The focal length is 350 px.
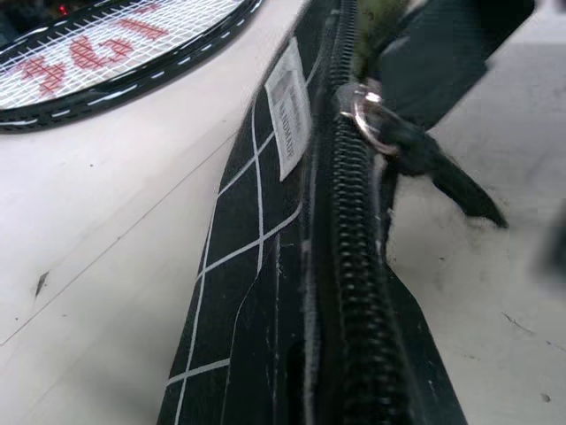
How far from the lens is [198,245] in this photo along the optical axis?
0.171 meters

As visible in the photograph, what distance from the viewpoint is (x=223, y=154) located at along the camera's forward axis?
217 millimetres

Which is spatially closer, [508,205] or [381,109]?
[381,109]

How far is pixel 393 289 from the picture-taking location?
2.45 inches

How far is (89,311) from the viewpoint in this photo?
0.157m

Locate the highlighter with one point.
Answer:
(377, 26)

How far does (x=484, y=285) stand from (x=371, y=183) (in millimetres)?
94

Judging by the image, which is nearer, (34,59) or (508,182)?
(508,182)

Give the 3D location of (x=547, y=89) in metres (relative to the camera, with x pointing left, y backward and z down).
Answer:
(-0.150, -0.195, -0.070)

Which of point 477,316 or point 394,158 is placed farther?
point 477,316

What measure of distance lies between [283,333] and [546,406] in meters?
0.095

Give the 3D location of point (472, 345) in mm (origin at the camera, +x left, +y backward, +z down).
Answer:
(-64, -116, 45)

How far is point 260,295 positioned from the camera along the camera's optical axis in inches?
2.82

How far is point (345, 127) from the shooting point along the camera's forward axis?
0.067 metres

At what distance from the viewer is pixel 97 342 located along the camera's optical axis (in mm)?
146

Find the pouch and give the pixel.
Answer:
[257,266]

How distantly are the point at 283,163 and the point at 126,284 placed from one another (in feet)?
0.346

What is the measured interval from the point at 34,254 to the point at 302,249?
0.619 ft

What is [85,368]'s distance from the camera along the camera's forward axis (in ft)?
0.454
